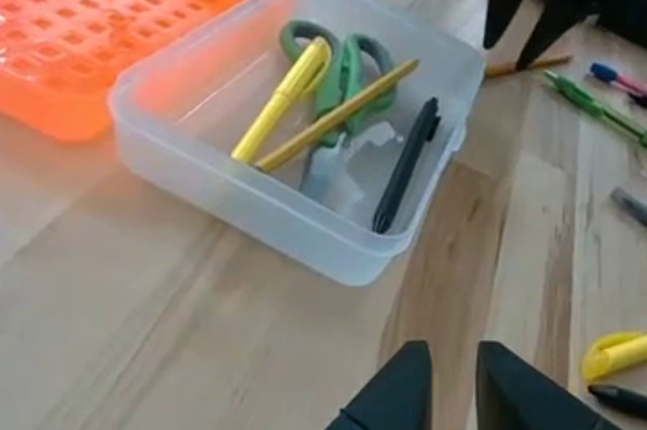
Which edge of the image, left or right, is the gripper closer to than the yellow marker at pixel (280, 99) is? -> right
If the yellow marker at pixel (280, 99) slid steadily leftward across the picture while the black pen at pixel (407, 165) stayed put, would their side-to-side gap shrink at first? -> no
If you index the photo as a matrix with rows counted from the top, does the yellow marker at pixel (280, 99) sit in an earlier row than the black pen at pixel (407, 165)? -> yes
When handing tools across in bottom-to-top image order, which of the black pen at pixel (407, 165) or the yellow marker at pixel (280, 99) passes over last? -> the yellow marker
